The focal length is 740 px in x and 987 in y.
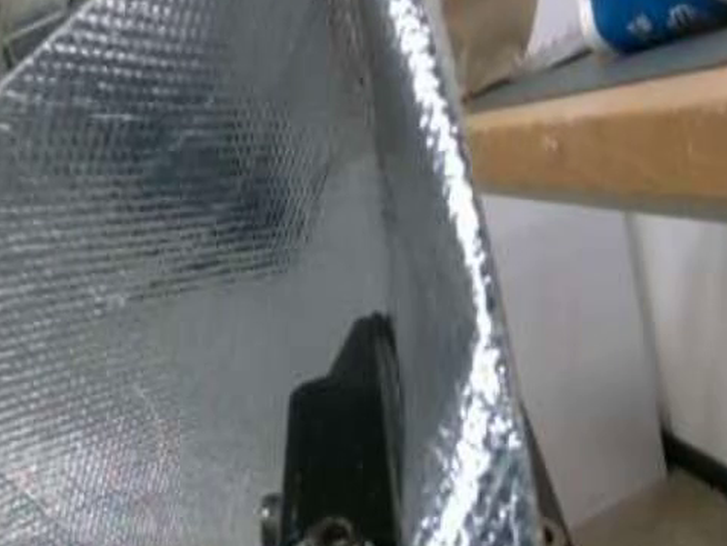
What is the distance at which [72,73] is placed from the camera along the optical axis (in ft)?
0.48

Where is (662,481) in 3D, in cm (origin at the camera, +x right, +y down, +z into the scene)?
(61.5, 32.6, 153.9)

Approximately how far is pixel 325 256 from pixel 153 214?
3.8 centimetres

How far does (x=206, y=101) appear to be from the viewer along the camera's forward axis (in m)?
0.15

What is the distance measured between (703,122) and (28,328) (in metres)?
0.17

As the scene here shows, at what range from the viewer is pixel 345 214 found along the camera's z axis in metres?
0.16

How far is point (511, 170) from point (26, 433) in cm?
23.9

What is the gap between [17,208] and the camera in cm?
15.0

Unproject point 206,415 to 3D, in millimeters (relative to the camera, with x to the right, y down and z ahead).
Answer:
(-35, 24, 163)

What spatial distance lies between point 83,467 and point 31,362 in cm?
2.1

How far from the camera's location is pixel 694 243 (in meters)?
1.33

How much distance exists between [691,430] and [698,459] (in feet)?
0.15

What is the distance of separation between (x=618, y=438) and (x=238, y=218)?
149.2 cm

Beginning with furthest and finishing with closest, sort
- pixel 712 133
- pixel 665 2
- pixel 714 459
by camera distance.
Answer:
pixel 714 459, pixel 665 2, pixel 712 133

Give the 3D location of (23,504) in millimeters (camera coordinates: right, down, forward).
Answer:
(-74, 38, 154)

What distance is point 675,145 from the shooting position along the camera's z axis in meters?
0.21

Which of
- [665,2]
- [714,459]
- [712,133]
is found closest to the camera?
[712,133]

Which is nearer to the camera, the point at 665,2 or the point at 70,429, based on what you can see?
the point at 70,429

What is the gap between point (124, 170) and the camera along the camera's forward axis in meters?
0.15

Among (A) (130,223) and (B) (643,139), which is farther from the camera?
(B) (643,139)

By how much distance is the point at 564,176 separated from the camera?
0.949 ft

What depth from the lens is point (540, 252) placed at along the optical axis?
1441 mm

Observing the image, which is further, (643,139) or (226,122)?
(643,139)
